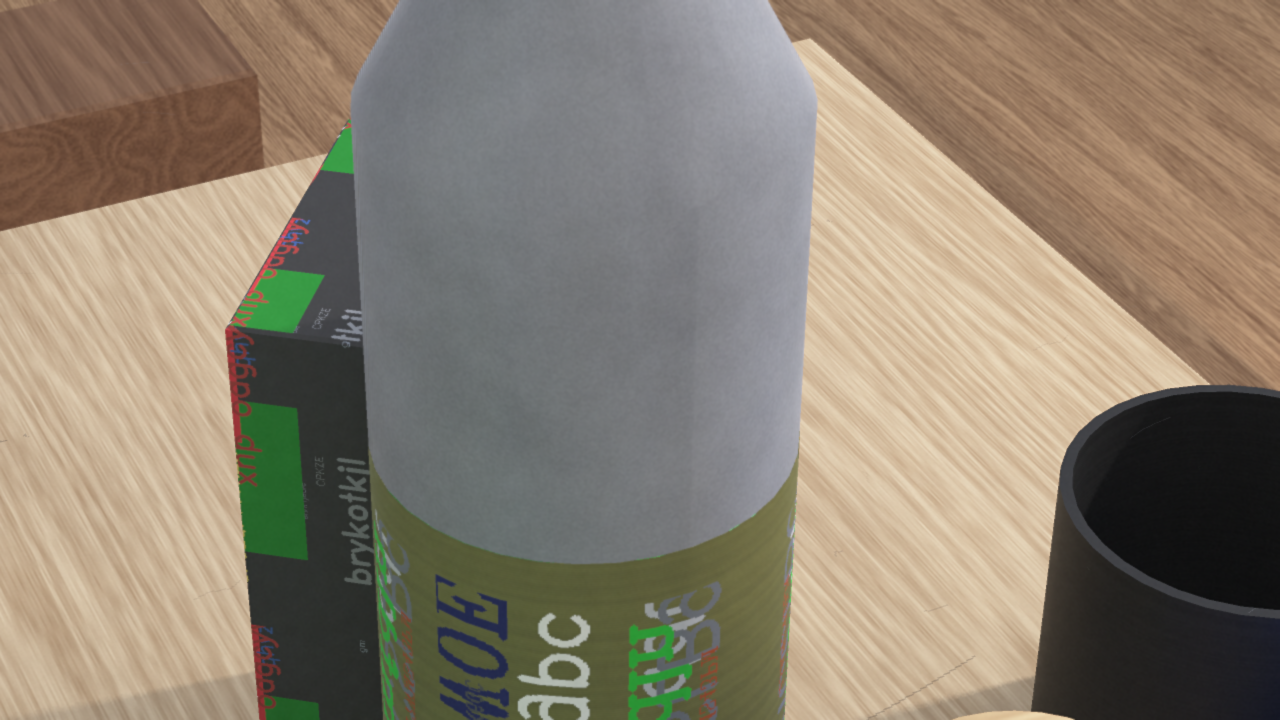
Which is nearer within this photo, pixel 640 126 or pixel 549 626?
pixel 640 126

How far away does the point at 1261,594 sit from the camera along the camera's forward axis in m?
0.74

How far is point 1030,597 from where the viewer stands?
0.77 m

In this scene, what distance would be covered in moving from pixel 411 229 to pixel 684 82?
0.188 ft

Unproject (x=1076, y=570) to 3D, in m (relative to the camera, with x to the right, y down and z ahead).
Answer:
(0.103, 0.050, 0.663)

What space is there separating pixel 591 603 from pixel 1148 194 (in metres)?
2.21

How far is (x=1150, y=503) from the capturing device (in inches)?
28.42

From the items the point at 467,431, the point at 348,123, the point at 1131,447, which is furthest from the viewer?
the point at 1131,447

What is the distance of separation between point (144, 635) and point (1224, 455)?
0.29m

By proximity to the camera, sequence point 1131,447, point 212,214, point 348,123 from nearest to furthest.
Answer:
point 348,123 → point 1131,447 → point 212,214

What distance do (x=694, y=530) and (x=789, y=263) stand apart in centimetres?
5.6

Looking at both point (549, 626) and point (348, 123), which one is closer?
point (549, 626)

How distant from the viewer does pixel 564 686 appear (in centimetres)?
55.5

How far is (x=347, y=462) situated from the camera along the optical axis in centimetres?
60.1

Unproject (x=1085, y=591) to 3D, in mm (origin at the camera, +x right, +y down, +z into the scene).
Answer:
(105, 55, 661)

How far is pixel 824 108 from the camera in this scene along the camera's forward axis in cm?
99.5

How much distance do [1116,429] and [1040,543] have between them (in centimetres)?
10.0

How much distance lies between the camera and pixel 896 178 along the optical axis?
956 millimetres

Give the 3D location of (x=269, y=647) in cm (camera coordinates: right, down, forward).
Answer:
(-8.4, 6.5, 63.6)

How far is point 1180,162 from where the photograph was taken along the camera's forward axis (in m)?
2.73

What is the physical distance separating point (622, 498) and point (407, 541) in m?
0.05

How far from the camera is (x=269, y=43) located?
9.547 feet

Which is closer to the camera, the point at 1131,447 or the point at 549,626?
the point at 549,626
